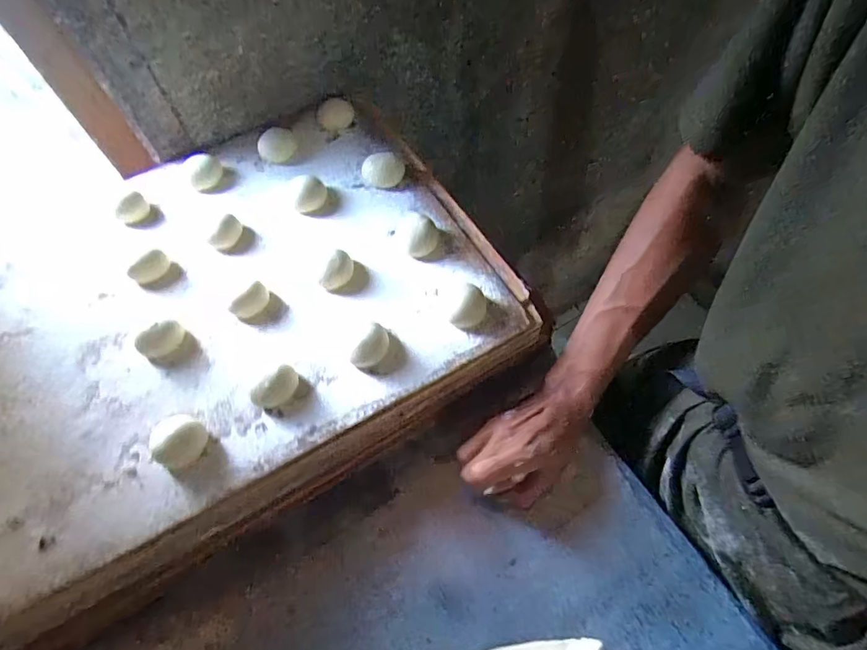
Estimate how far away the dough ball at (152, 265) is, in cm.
51.1
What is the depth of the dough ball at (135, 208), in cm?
55.8
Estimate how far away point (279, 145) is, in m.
0.589
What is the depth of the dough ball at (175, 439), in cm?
40.9
